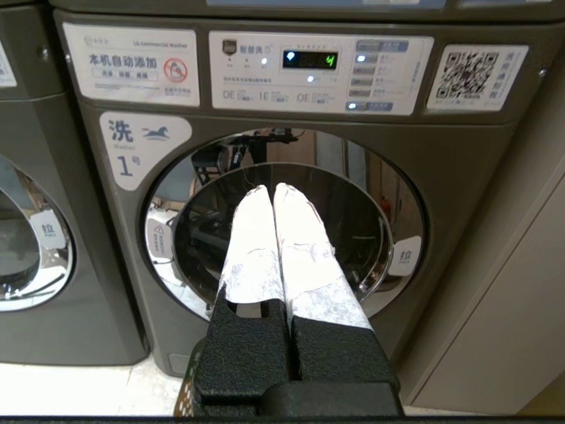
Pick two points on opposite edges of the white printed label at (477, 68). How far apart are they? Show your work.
Physical size ≈ 8.8 cm
Edge pixels: (477, 45), (477, 110)
Apparent size = 110 − 45 = 65 px
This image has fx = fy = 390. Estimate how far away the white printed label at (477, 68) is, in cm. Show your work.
Depth = focal length × physical size / apparent size = 390 × 8.8 / 65 = 52.8 cm
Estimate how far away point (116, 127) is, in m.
0.603
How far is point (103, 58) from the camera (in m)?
0.533
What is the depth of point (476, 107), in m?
0.527
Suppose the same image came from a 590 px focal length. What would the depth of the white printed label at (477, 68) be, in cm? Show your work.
Depth = focal length × physical size / apparent size = 590 × 8.8 / 65 = 79.9 cm
